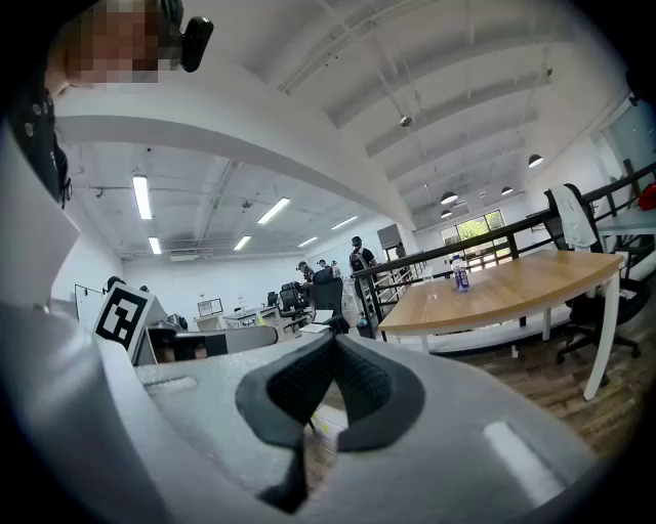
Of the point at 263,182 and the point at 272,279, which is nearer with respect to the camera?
the point at 263,182

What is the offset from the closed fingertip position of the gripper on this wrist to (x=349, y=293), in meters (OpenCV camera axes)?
(0.531, 0.887, 3.975)

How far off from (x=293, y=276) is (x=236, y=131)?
747.2 cm

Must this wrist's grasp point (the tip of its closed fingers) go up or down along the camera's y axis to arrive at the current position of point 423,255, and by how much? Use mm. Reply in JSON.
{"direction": "up", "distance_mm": 83}

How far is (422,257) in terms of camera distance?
1.47 metres

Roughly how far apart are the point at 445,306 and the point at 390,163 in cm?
519.1

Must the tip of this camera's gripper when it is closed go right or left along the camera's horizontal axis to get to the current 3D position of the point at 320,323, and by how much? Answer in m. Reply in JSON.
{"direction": "left", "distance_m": 0.105}

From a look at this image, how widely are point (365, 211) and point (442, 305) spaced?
673.9 centimetres

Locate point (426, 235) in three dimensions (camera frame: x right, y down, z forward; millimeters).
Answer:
(5211, -1199, 7471)

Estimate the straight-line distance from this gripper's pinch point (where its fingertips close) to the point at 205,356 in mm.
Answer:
120

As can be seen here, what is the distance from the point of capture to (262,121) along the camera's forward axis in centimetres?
115.3

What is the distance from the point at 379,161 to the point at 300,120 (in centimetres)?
340.7

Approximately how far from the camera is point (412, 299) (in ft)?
3.26

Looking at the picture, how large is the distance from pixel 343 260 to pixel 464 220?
6513 millimetres

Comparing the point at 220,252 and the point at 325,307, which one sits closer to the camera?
the point at 325,307

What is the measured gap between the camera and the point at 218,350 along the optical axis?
119 millimetres

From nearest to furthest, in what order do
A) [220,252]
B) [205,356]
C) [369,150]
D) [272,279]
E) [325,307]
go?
[205,356] < [325,307] < [369,150] < [220,252] < [272,279]

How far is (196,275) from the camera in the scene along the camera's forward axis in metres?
5.02

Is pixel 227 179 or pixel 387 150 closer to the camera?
pixel 227 179

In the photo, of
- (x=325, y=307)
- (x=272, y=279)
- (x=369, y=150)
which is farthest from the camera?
(x=272, y=279)

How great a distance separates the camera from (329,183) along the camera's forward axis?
6.404ft

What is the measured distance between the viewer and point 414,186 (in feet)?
18.98

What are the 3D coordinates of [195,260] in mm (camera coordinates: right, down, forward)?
(-5413, 90, 5119)

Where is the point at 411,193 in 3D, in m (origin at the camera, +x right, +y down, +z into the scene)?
(3.690, -2.901, 6.219)

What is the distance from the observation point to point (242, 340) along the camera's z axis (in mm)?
135

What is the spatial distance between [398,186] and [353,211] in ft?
7.49

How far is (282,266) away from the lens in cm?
777.6
